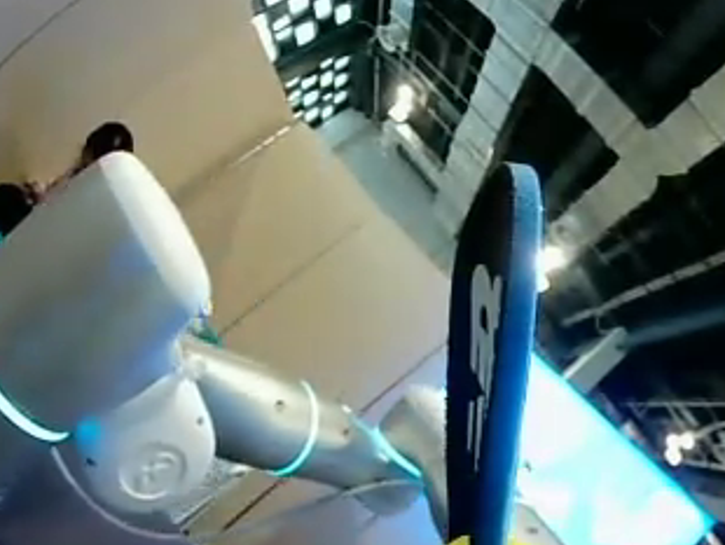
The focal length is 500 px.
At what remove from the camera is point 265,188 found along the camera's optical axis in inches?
107.04

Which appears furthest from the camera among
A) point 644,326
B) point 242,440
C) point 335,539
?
point 644,326

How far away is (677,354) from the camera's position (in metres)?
5.831

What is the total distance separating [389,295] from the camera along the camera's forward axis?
237.5 cm

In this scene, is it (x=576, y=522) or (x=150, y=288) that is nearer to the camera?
(x=150, y=288)

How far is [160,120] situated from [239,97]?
0.463 metres

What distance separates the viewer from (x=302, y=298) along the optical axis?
2427 millimetres

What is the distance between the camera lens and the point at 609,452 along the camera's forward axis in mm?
1376

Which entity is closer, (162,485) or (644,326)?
(162,485)

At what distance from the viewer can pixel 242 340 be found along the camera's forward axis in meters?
2.377

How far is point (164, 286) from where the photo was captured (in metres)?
0.208

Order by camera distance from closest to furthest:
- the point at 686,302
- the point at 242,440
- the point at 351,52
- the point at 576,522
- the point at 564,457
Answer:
the point at 242,440, the point at 576,522, the point at 564,457, the point at 686,302, the point at 351,52

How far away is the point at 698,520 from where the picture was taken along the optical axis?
1145mm

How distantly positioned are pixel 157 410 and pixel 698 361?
7164 millimetres

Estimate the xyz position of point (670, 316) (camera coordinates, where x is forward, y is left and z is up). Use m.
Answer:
(5.685, -4.078, -0.509)

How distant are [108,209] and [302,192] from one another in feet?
8.295

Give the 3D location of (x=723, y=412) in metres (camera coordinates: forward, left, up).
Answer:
(5.437, -5.066, -1.906)

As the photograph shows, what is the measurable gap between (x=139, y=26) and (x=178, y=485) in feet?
7.392

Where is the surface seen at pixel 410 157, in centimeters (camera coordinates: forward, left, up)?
(872.3, -78.8, 205.8)

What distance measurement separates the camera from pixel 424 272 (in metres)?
2.405

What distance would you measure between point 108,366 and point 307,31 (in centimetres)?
778.0

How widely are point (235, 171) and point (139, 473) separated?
269.2 centimetres

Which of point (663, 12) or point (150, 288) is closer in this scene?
point (150, 288)
